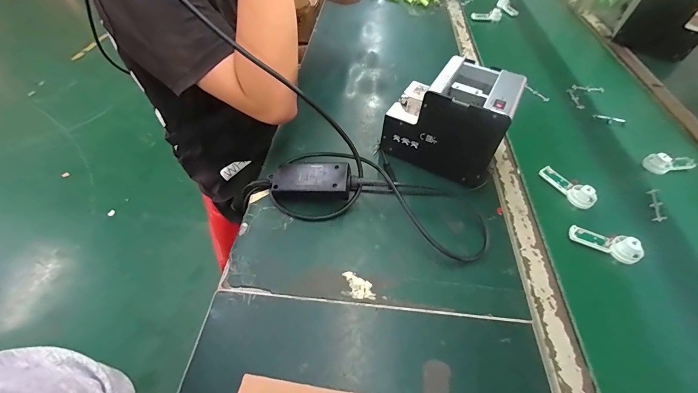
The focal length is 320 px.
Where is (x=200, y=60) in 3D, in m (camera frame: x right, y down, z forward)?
(-0.210, -0.191, 0.449)

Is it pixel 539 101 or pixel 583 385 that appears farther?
pixel 539 101

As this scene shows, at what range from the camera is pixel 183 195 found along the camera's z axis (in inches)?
56.09

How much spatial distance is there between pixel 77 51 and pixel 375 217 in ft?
8.477

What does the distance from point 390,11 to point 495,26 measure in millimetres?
327

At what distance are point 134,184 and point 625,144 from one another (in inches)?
66.49

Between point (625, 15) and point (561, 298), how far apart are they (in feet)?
3.172

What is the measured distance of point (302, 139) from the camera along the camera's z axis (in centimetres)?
60.4

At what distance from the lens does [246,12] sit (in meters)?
0.411

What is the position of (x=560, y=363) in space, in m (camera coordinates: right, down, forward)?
(0.246, 0.193, 0.371)

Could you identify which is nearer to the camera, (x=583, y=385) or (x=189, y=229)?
(x=583, y=385)

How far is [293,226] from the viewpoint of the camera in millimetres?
476

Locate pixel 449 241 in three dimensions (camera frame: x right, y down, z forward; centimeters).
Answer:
(14.8, 6.7, 47.1)

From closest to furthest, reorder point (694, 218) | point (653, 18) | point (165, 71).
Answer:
point (165, 71)
point (694, 218)
point (653, 18)

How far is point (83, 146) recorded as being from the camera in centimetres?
157.2

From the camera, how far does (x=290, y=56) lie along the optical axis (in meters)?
0.450

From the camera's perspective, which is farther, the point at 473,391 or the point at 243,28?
the point at 243,28

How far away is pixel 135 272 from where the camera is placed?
1228mm

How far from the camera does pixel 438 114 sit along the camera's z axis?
478 mm

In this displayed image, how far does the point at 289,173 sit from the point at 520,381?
39.5 cm

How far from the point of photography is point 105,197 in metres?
1.344

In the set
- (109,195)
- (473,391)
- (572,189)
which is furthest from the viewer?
(109,195)

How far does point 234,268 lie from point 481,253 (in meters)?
0.344
